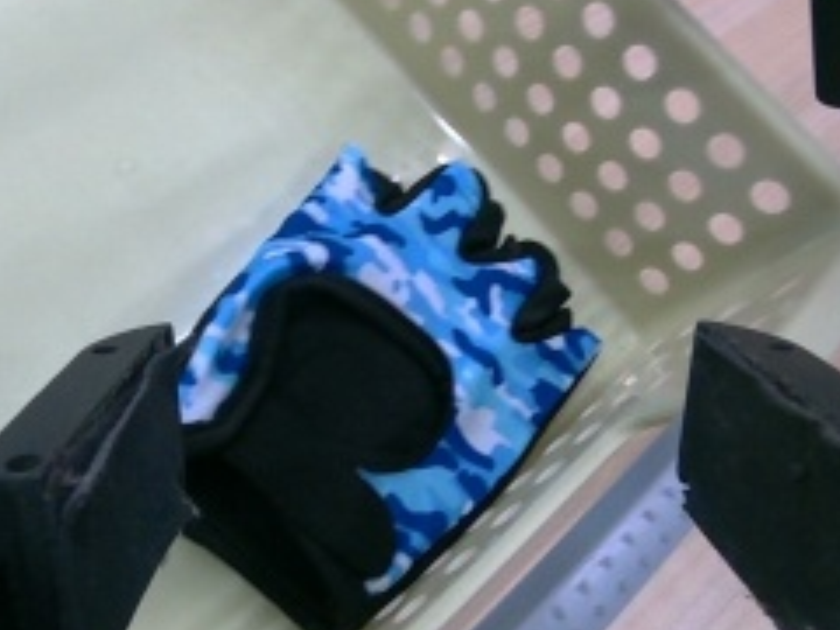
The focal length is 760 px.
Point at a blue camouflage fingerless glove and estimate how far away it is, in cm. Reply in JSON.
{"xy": [386, 348], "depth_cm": 18.7}
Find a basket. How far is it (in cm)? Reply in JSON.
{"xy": [1, 99], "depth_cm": 21.9}
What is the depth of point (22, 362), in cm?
19.2
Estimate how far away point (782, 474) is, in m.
0.078
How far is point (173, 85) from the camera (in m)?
0.234
